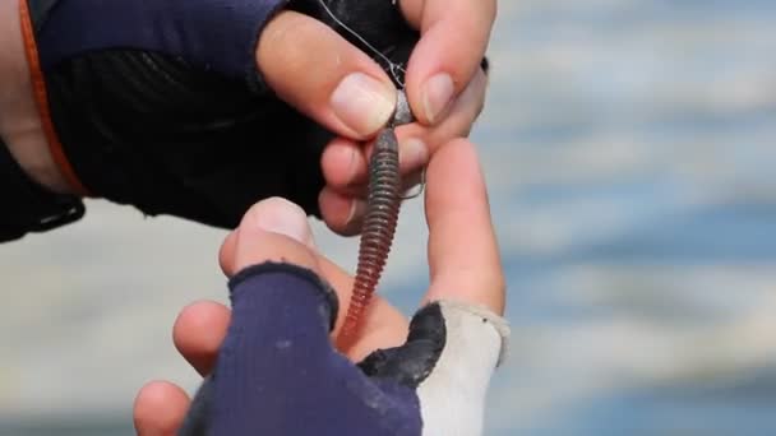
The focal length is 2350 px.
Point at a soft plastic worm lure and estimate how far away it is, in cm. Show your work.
Location: (378, 221)
Endpoints: (345, 348), (401, 91)
Apparent size = sqrt((401 - 345)**2 + (348 - 91)**2) = 263 px
True size ~ 7.0 cm
Distance = focal length * true size / apparent size = 2350 * 7.0 / 263 = 62.5 cm
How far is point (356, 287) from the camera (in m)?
0.618
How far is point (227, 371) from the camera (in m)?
0.542
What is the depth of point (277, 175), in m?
0.760
